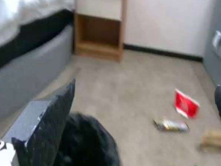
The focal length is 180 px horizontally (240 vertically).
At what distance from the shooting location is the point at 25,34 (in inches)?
39.16

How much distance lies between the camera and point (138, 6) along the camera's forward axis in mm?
1771

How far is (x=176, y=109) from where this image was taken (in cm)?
109.2

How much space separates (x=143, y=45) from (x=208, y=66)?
645 millimetres

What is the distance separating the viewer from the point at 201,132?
94.3 cm

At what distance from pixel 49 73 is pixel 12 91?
283mm

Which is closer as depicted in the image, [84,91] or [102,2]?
[84,91]

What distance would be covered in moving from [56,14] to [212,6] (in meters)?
1.379

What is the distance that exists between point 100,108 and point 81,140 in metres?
0.559

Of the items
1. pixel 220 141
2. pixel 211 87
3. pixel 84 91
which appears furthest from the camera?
pixel 211 87

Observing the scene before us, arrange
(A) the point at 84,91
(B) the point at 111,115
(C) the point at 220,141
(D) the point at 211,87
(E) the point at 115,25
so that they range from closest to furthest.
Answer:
(C) the point at 220,141, (B) the point at 111,115, (A) the point at 84,91, (D) the point at 211,87, (E) the point at 115,25

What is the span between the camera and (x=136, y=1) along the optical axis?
1765 millimetres

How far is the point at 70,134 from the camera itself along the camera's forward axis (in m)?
0.492

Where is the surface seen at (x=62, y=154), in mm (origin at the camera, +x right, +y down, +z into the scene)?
(-128, 147, 510)

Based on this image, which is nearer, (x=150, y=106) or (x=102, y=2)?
(x=150, y=106)

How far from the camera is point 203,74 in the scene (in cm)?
155.4

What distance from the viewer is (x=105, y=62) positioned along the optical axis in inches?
61.94

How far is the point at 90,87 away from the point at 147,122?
0.433 metres

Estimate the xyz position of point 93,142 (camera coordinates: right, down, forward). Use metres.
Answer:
(-0.041, 0.114, 0.472)

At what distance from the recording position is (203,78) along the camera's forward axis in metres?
1.511

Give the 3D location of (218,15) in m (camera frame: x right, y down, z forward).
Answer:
(0.955, -0.447, 1.529)

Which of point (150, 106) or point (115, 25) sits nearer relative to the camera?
point (150, 106)

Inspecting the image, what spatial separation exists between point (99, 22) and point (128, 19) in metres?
0.286
